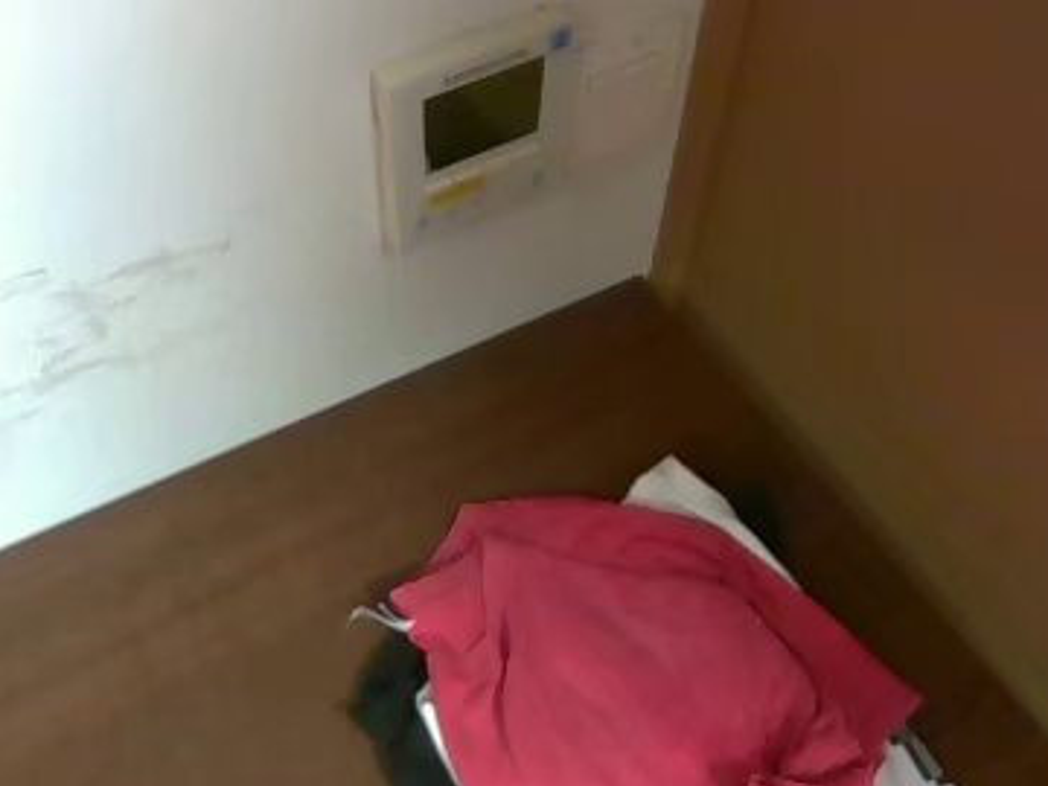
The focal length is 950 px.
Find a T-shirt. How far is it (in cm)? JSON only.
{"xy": [668, 711], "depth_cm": 57.3}
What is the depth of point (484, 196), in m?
0.62
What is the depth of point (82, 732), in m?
0.60
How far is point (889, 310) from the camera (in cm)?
59.0
